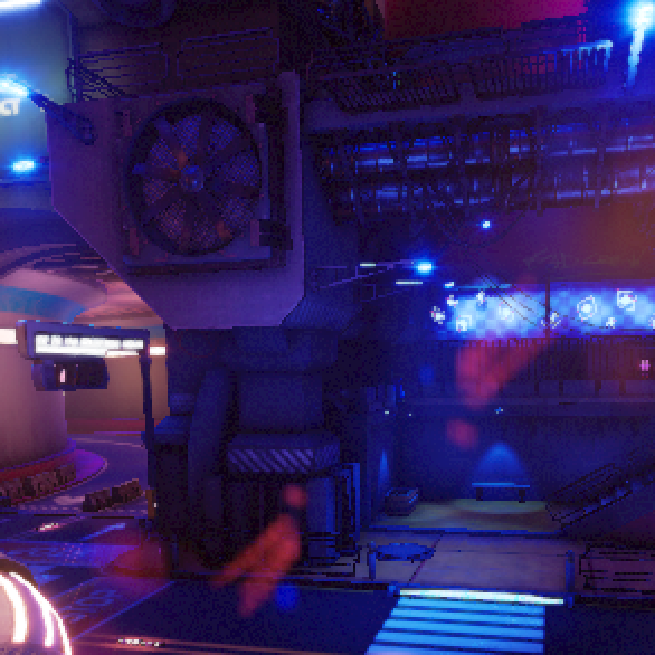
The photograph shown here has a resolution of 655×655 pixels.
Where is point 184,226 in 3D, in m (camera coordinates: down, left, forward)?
(-2.34, 3.61, 19.49)

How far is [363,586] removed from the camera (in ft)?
62.7

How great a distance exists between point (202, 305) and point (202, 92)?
16.8 ft

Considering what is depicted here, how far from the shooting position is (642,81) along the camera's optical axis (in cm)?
1744

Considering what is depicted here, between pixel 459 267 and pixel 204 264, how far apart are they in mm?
21962

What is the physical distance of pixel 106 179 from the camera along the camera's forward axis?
828 inches

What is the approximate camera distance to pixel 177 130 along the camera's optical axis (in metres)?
19.9

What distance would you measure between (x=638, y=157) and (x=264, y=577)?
15233mm

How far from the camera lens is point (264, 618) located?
1705 centimetres

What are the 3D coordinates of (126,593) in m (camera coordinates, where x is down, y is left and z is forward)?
(7.60, 5.69, 19.49)

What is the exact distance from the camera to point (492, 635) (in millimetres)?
15289

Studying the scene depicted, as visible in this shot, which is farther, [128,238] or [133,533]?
[133,533]

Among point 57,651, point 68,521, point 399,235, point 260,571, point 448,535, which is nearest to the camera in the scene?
point 57,651

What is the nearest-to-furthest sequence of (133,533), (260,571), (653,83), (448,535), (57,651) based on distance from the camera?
(57,651) → (653,83) → (260,571) → (448,535) → (133,533)

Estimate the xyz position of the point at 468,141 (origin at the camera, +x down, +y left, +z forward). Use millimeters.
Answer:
(-4467, -3635, 19293)

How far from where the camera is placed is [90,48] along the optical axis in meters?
27.3

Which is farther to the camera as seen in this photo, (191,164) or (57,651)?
(191,164)

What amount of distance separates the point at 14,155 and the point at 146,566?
15.2 m

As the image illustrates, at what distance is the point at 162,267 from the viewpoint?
1956cm

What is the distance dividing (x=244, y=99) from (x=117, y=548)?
15.5 meters

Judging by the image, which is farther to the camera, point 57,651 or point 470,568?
point 470,568

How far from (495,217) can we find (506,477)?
564 inches

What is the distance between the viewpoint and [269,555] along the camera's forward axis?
21331mm
